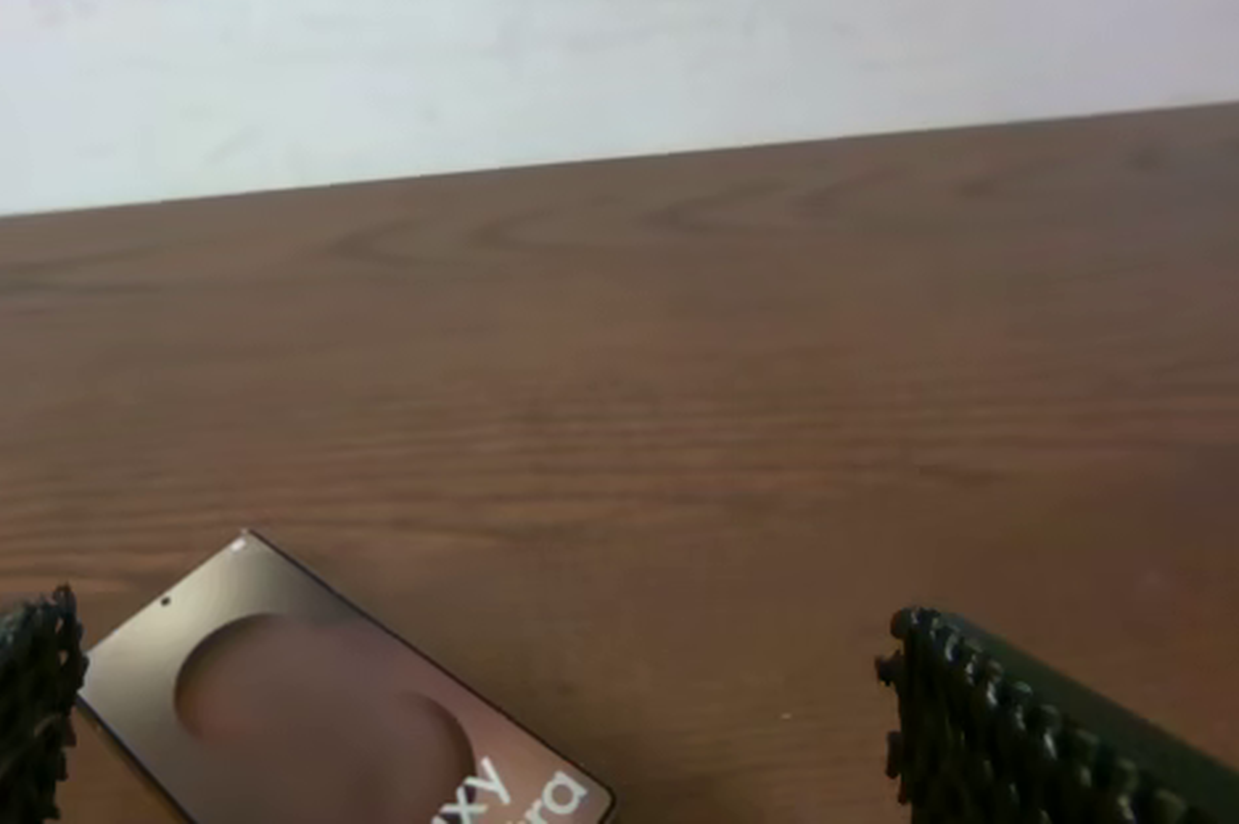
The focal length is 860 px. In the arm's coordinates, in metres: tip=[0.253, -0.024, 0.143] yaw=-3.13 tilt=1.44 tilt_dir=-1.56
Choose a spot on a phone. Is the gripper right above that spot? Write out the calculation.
Phone: at (344, 717)
Spot straight below the gripper: below the picture
Offset right in the picture ≈ -0.054 m
Offset up in the picture ≈ 0.090 m
Picture right, in the arm's axes = (cos(yaw), sin(yaw)) = (cos(-3.13), sin(-3.13)) = (-1.000, -0.012)
Picture up, in the arm's axes = (-sin(yaw), cos(yaw)) = (0.012, -1.000)
Move = offset right · picture right + offset up · picture up = -0.054 · (-1.000, -0.012) + 0.090 · (0.012, -1.000) = (0.055, -0.089) m
New position = tip + move = (0.253, -0.024) + (0.055, -0.089) = (0.308, -0.113) m
Distance to move = √(0.055² + (-0.089)²) = 0.105 m
Lined up (within 0.02 m)? 0.105 ≥ 0.02, so no
